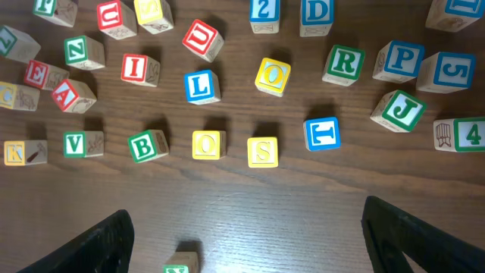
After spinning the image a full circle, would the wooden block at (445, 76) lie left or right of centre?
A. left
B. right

B

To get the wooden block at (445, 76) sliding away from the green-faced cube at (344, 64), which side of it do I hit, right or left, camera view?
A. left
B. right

A

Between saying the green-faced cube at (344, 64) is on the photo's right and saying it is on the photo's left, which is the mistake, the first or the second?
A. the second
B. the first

A

